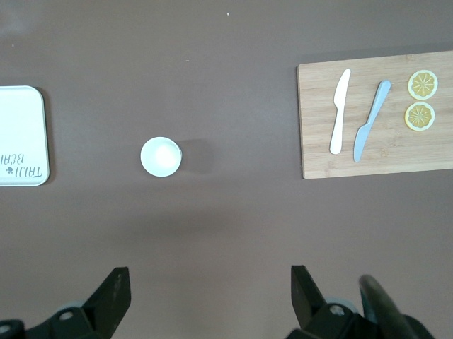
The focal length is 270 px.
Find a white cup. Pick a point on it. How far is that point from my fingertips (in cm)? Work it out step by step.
Where the fingertips would meet: pixel (210, 270), depth ~ 16.4 cm
White cup: pixel (161, 155), depth ~ 55.6 cm
Ahead = object depth - fingertip depth = 55.6 - 16.4 = 39.2 cm
Right of the fingertips ~ -12.5 cm
Down from the fingertips ~ -9.0 cm
Distance = sqrt(ahead**2 + right**2 + down**2) = sqrt(39.2**2 + (-12.5)**2 + (-9.0)**2) = 42.1 cm
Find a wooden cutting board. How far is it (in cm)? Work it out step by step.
Pixel: (395, 148)
Edge pixels: (374, 58), (382, 173)
Size in the image = sqrt((382 - 374)**2 + (173 - 58)**2) = 115 px
Real size ~ 23.6 cm
Depth = focal length * real size / size in the image = 270 * 23.6 / 115 = 55.4 cm
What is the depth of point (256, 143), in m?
0.590
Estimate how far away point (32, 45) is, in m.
0.590
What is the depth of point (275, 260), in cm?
61.1
